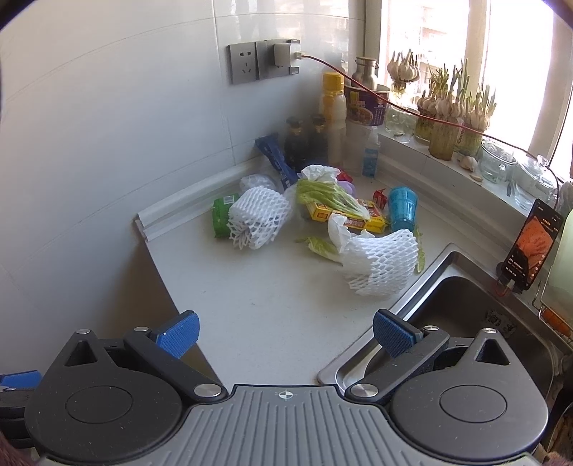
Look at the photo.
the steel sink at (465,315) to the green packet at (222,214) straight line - 22 inches
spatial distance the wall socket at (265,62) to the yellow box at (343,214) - 14 inches
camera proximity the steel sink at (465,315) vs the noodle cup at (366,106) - the steel sink
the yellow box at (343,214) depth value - 19 inches
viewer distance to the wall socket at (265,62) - 18 inches
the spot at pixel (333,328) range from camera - 15 inches
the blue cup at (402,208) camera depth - 19 inches
